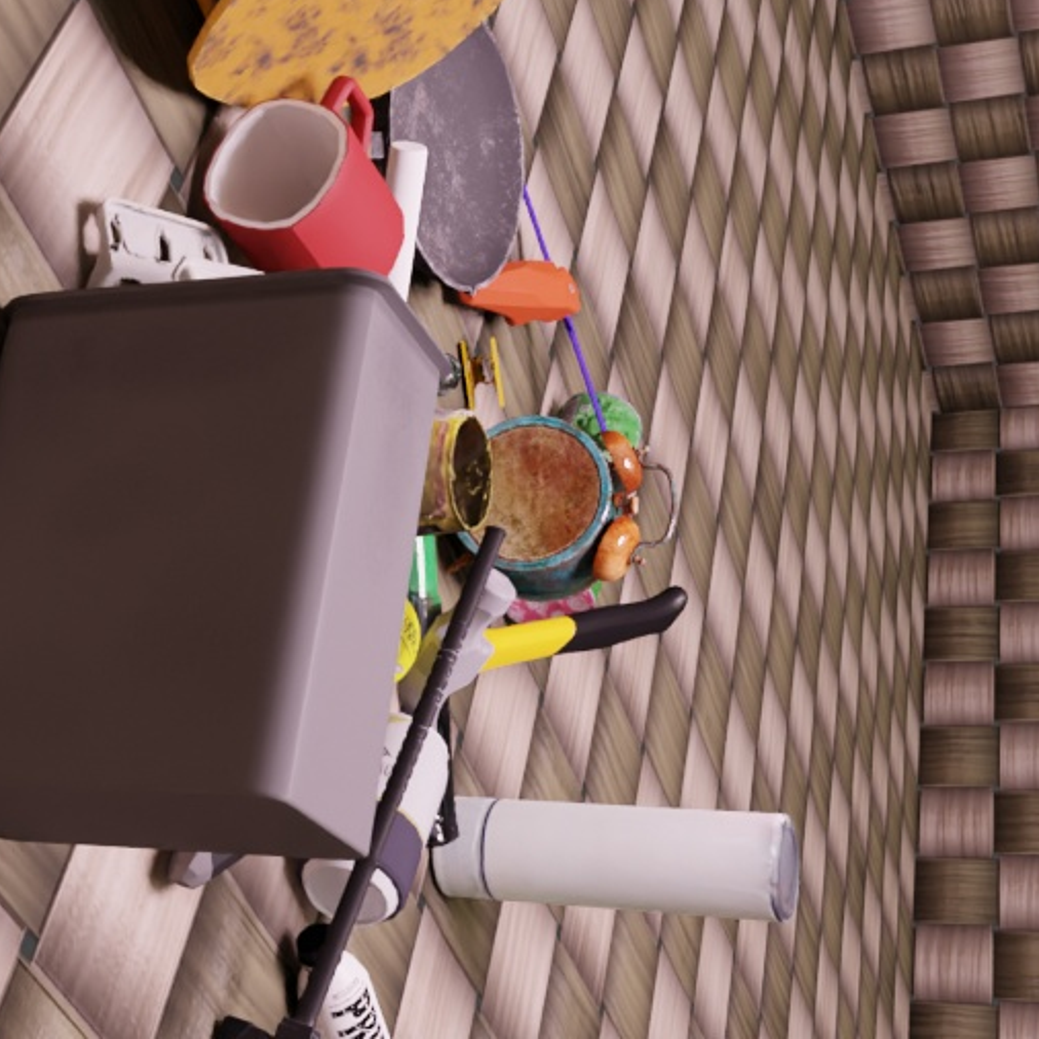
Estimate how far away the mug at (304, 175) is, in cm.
105.2
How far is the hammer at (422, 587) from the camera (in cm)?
122.4
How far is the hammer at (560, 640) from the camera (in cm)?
122.9
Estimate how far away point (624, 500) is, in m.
1.43
